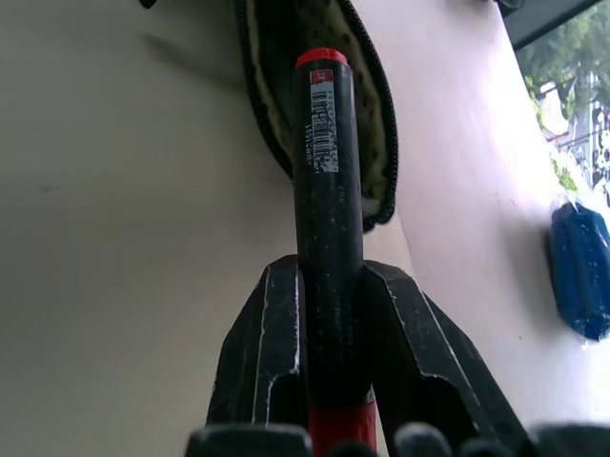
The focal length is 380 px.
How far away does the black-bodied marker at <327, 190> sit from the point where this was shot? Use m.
~0.094 m
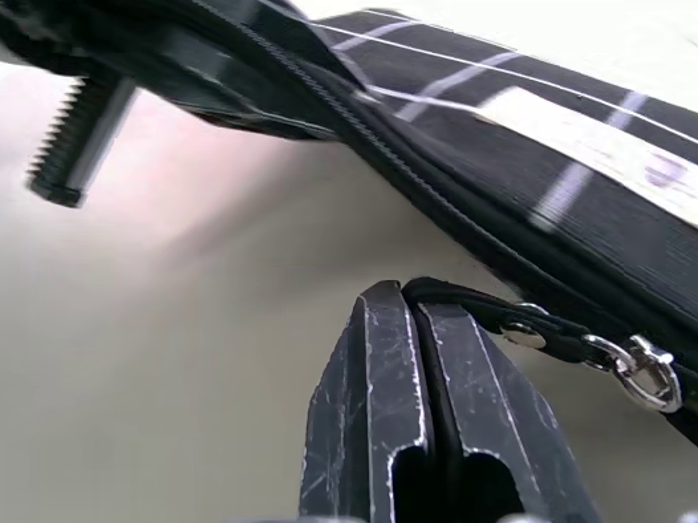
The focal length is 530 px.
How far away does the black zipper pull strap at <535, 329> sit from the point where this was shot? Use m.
~0.082 m
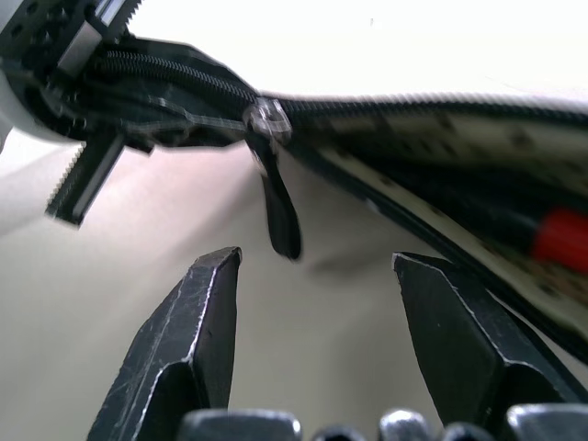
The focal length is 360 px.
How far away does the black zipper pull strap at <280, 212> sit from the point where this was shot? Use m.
~0.126 m
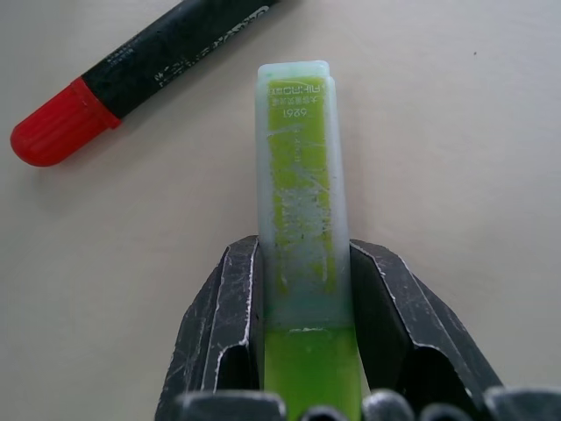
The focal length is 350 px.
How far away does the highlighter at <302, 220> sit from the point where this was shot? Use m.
~0.086 m
